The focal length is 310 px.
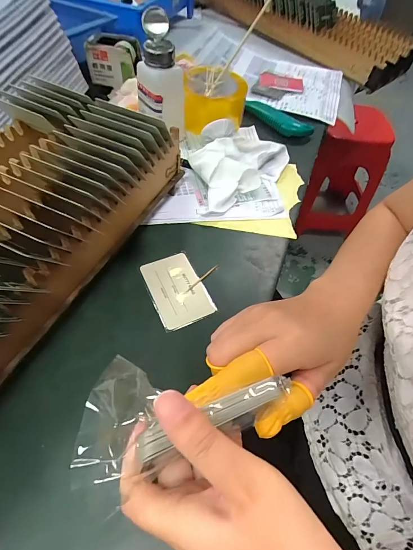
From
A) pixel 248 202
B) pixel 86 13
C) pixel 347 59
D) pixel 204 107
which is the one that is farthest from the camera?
pixel 347 59

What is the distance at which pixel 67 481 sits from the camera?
234 mm

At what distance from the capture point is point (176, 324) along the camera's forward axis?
309 mm

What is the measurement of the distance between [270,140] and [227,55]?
277 millimetres

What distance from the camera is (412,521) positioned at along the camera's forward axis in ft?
0.92

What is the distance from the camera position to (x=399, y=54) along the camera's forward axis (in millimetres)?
626

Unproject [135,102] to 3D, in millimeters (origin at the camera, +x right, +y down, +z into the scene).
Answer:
(-111, -272, 494)

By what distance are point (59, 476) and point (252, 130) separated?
0.51 m

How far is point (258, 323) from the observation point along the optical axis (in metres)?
0.22

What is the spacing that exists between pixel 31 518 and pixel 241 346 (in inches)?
7.47

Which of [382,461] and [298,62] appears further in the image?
[298,62]

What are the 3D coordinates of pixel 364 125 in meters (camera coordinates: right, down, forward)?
(0.538, -0.511, 1.068)

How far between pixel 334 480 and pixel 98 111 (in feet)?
1.49

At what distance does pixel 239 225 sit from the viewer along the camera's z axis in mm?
396

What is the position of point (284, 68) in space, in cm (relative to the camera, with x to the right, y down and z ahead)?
(16.0, -42.2, 64.2)

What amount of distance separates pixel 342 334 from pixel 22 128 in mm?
396

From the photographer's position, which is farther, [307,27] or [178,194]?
[307,27]

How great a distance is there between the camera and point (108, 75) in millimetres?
511

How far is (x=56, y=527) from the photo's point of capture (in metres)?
0.22

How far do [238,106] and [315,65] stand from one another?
0.969ft

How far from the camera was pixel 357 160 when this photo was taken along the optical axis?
1129mm

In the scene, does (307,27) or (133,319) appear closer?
(133,319)

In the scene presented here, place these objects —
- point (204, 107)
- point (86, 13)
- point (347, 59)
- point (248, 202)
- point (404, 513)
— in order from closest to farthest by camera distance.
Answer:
point (404, 513)
point (248, 202)
point (204, 107)
point (86, 13)
point (347, 59)
